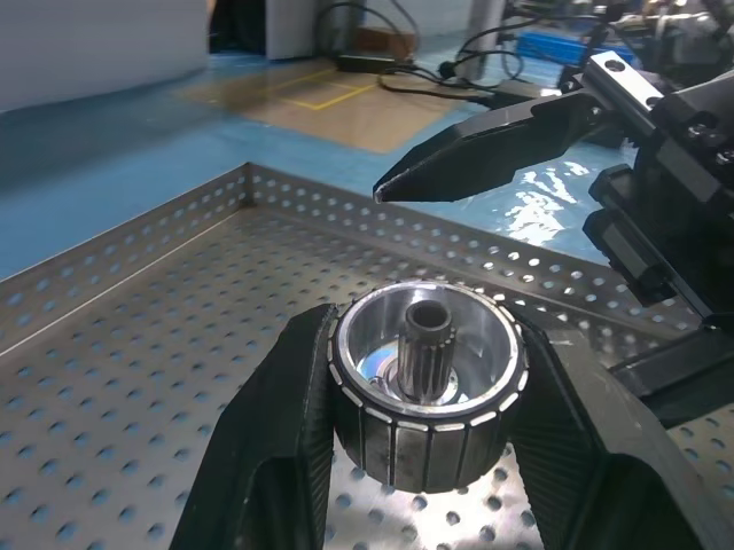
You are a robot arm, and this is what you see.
depth to the point at column 712, row 165 = 11.4 cm
more distant: the roller or the point at column 457, row 222 = The point at column 457, row 222
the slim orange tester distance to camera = Not in this picture
